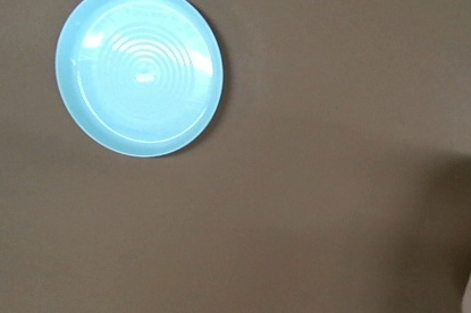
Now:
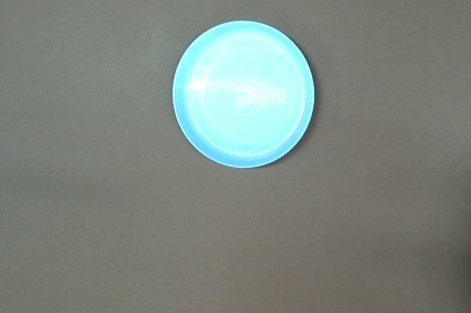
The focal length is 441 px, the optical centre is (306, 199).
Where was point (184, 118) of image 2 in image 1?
[70, 93]
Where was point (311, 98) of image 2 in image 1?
[219, 81]
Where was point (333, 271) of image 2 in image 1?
[240, 277]
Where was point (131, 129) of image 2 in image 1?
[7, 102]
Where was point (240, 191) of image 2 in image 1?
[137, 182]
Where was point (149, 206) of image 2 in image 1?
[30, 194]
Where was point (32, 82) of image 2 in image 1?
out of view
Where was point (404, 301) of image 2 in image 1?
[317, 312]
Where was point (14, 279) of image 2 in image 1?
out of view
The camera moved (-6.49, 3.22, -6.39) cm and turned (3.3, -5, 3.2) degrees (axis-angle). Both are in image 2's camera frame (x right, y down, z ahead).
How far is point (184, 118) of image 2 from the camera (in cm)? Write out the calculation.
Match in image 1: (70, 93)
Lens distortion: small
Without the rotation = (70, 93) rotated by (-3.3, 5, -3.2) degrees = (115, 135)
Shift in x = 115 - 184 = -69 px
Pixels from centre = 115 - 306 = -191 px
Depth = (focal length * move right - pixels from centre * move ahead) / shift = (441 * (-6.49) - (-191) * (-6.39)) / (-69) = (-2862.09 - 1220.49) / (-69) = -4082.58 / (-69) = 59.2 cm
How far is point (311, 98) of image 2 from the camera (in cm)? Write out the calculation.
Match in image 1: (219, 81)
Lens distortion: small
Without the rotation = (219, 81) rotated by (-3.3, 5, -3.2) degrees = (254, 113)
Shift in x = 254 - 311 = -57 px
Pixels from centre = 254 - 306 = -52 px
Depth = (focal length * move right - pixels from centre * move ahead) / shift = (441 * (-6.49) - (-52) * (-6.39)) / (-57) = (-2862.09 - 332.28) / (-57) = -3194.37 / (-57) = 56.0 cm
